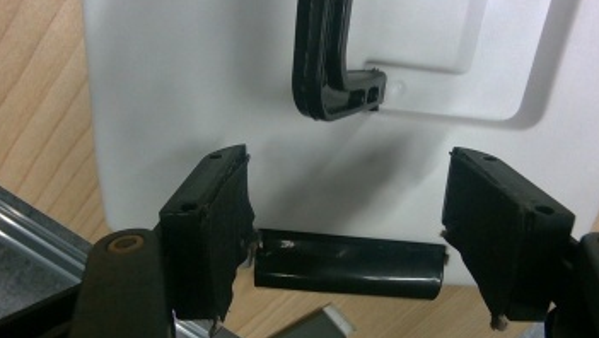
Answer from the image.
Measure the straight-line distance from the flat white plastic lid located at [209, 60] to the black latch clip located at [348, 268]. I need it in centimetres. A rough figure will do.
8 cm.

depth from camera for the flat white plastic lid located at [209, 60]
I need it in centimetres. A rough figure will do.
11 cm.

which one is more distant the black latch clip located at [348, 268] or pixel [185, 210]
The black latch clip located at [348, 268].

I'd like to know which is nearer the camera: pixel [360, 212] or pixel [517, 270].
Pixel [517, 270].

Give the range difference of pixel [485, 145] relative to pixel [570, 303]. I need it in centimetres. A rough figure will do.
5 cm.

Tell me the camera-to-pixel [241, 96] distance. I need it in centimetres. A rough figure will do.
12 cm.

